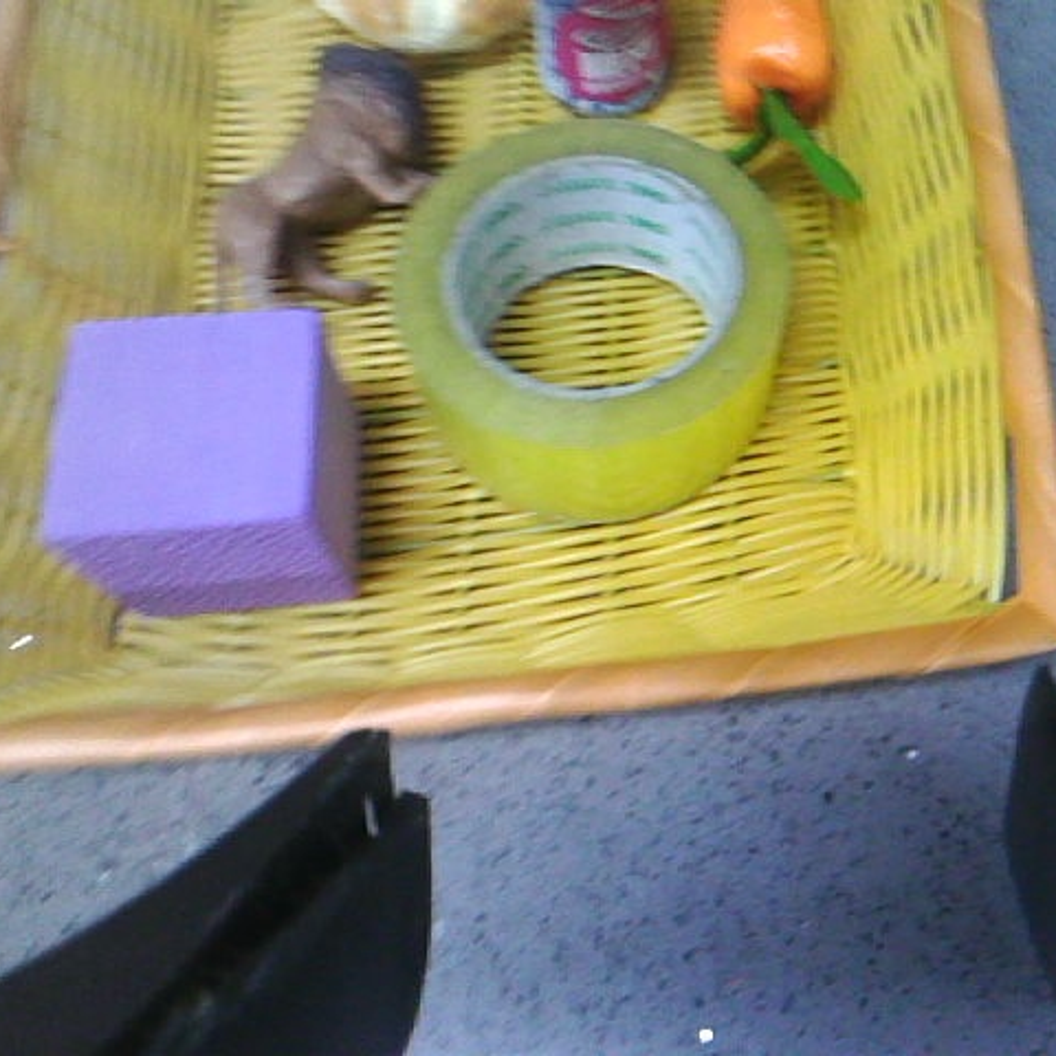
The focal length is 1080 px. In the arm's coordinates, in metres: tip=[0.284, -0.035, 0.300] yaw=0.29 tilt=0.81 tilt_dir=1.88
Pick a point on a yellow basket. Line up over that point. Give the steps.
Yellow basket: pixel (854, 551)
Going straight down, the gripper lands at: (727, 941)
Error right in the image ≈ 0.039 m
Error up in the image ≈ 0.104 m
Image right, in the arm's axes = (cos(yaw), sin(yaw)) = (cos(0.29), sin(0.29)) = (0.958, 0.286)
Image up, in the arm's axes = (-sin(yaw), cos(yaw)) = (-0.286, 0.958)
Move = error right × image right + error up × image up = 0.039 × (0.958, 0.286) + 0.104 × (-0.286, 0.958) = (0.008, 0.111) m
Target = tip + move = (0.284, -0.035) + (0.008, 0.111) = (0.292, 0.076) m
Distance to move = √(0.008² + 0.111²) = 0.111 m
Lined up to begin with (within 0.02 m)? 0.111 ≥ 0.02, so no
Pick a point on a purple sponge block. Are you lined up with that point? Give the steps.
Purple sponge block: pixel (203, 445)
Going straight down, the gripper lands at: (727, 941)
Error right in the image ≈ -0.124 m
Error up in the image ≈ 0.108 m
Image right, in the arm's axes = (cos(yaw), sin(yaw)) = (cos(0.29), sin(0.29)) = (0.958, 0.286)
Image up, in the arm's axes = (-sin(yaw), cos(yaw)) = (-0.286, 0.958)
Move = error right × image right + error up × image up = -0.124 × (0.958, 0.286) + 0.108 × (-0.286, 0.958) = (-0.150, 0.068) m
Target = tip + move = (0.284, -0.035) + (-0.150, 0.068) = (0.134, 0.033) m
Distance to move = √((-0.150)² + 0.068²) = 0.165 m
Lined up (within 0.02 m)? 0.165 ≥ 0.02, so no
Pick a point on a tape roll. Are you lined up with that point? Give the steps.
Tape roll: pixel (555, 199)
Going straight down, the gripper lands at: (727, 941)
Error right in the image ≈ -0.047 m
Error up in the image ≈ 0.204 m
Image right, in the arm's axes = (cos(yaw), sin(yaw)) = (cos(0.29), sin(0.29)) = (0.958, 0.286)
Image up, in the arm's axes = (-sin(yaw), cos(yaw)) = (-0.286, 0.958)
Move = error right × image right + error up × image up = -0.047 × (0.958, 0.286) + 0.204 × (-0.286, 0.958) = (-0.103, 0.182) m
Target = tip + move = (0.284, -0.035) + (-0.103, 0.182) = (0.181, 0.147) m
Distance to move = √((-0.103)² + 0.182²) = 0.209 m
Lined up (within 0.02 m)? 0.209 ≥ 0.02, so no
